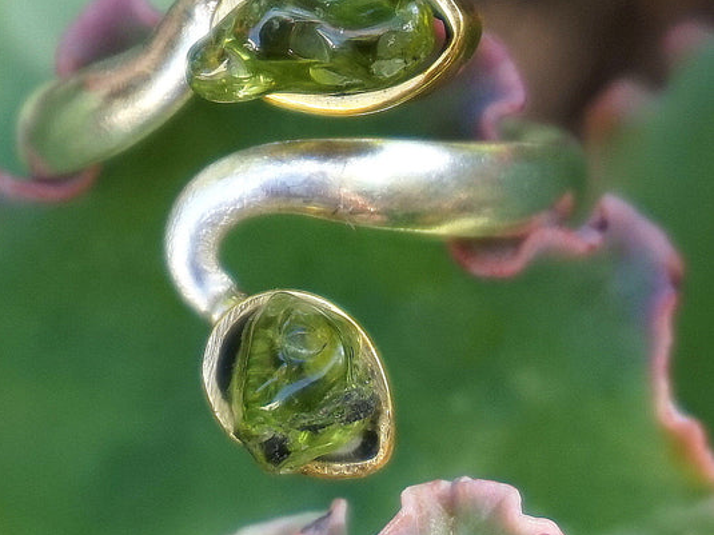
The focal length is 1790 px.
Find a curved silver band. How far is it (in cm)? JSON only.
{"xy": [369, 195], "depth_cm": 6.8}
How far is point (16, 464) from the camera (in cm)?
7.8
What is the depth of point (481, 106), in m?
0.08
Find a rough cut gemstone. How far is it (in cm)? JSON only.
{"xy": [316, 39], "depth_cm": 6.5}
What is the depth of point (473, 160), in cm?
6.9
